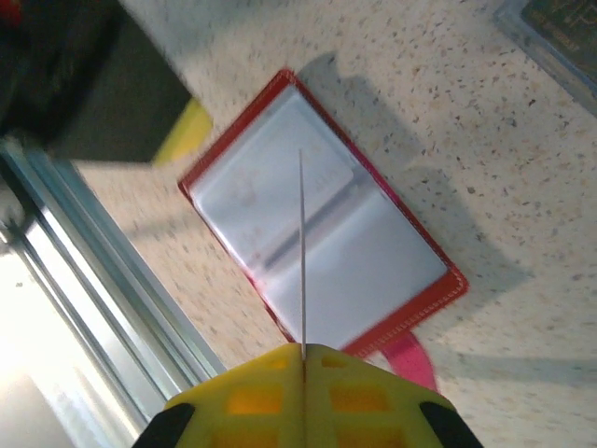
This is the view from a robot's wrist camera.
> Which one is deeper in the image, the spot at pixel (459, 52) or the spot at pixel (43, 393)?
spot at pixel (43, 393)
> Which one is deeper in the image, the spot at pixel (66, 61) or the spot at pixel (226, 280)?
spot at pixel (226, 280)
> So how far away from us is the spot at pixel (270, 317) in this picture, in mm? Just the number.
232
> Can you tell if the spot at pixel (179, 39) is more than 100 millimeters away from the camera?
yep
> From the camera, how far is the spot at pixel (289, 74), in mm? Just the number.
209
